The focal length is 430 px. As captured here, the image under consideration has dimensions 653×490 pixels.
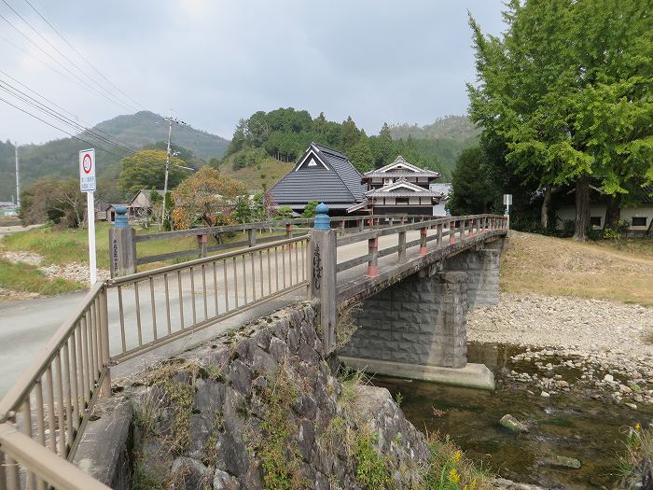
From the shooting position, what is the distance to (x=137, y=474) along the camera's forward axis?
3.09 m

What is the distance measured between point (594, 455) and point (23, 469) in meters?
10.5

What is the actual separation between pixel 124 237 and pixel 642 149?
26.1m

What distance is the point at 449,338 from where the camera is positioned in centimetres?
1323

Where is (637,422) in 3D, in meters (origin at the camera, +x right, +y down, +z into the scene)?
(7.38, 4.21, 10.27)

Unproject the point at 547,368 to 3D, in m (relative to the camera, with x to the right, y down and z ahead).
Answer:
(7.15, 3.99, 14.04)

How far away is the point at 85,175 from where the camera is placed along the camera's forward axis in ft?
21.9

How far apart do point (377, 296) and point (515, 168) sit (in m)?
21.3

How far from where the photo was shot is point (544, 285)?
71.8ft

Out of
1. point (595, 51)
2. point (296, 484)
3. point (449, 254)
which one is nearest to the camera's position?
point (296, 484)

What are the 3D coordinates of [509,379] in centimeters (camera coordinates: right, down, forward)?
(567, 415, 1338)

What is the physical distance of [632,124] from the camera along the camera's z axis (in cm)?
2334

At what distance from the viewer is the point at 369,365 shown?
1377 centimetres

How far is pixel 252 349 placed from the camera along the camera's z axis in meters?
4.73

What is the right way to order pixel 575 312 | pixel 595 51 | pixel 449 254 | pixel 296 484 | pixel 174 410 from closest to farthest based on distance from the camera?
pixel 174 410
pixel 296 484
pixel 449 254
pixel 575 312
pixel 595 51

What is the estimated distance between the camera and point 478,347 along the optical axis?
653 inches

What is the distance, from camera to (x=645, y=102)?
906 inches

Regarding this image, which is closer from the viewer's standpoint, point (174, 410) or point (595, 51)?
point (174, 410)

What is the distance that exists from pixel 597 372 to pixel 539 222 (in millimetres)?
21010

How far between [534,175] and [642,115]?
635 cm

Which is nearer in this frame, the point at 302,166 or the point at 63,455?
the point at 63,455

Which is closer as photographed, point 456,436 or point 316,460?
point 316,460

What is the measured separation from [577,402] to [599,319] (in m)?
7.51
